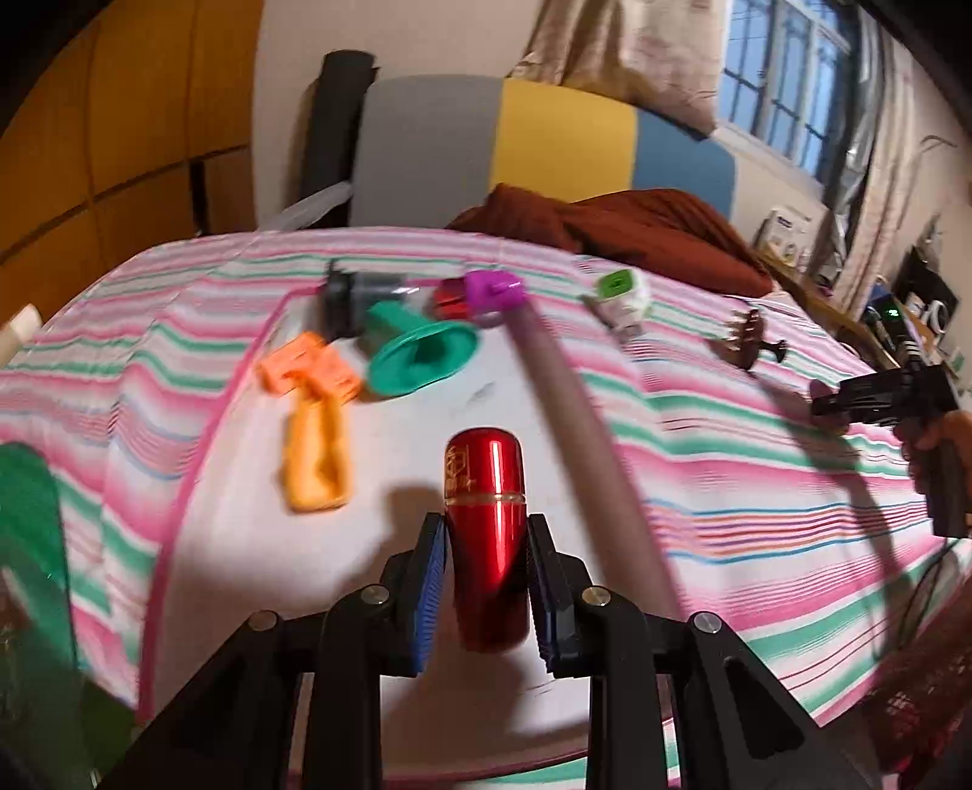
Question: If a hook dragged the white pink-rimmed basket near column 243, row 567 horizontally until it lined up with the picture's centre, would it move left or right?
[A] left
[B] right
Answer: B

Question: In a depth visualization where nearer surfaces are drawn brighter, which would appear brighter, the shiny red metal capsule near column 486, row 535 or the teal funnel near column 420, row 352?
[A] the teal funnel
[B] the shiny red metal capsule
Answer: B

